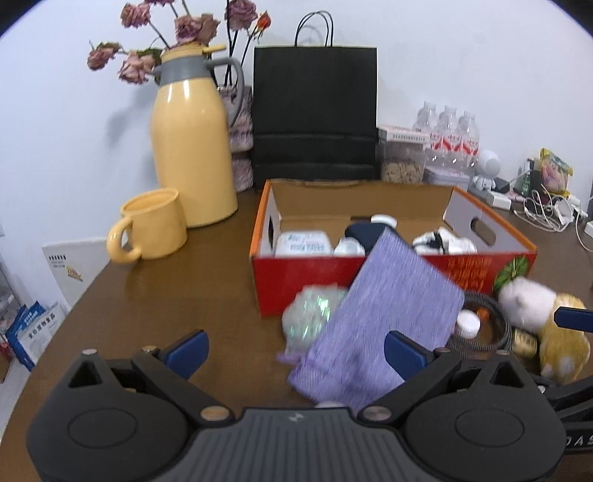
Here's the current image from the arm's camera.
1. the yellow mug at (152,226) further from lens than the purple cloth pouch at (382,319)
Format: JSON
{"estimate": true}
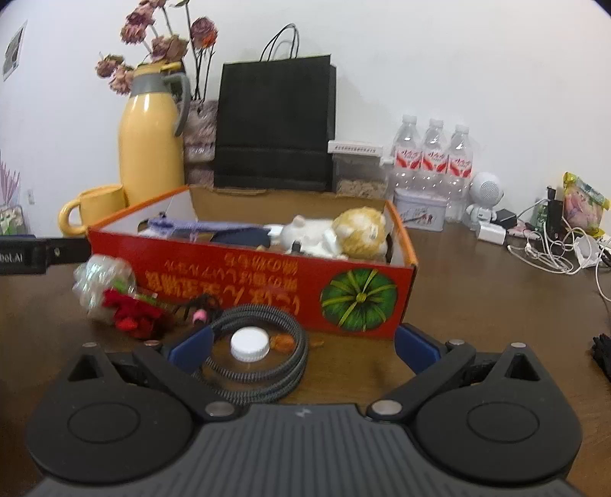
2. the spot at pixel (202,468) further from lens than the spot at pixel (425,175)
Format: JSON
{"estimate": false}
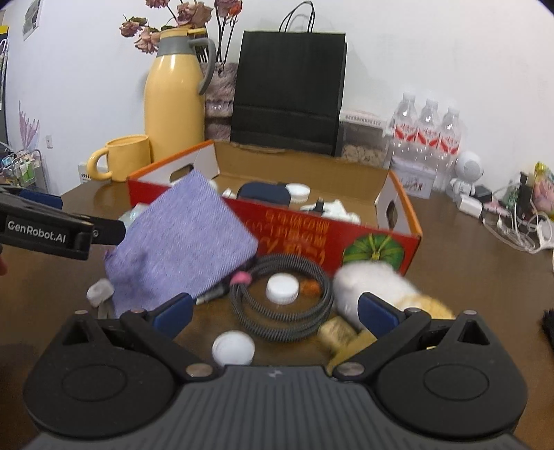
3. the white cap at (282,288) further from lens than the spot at pixel (370,90)
Format: JSON
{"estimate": false}
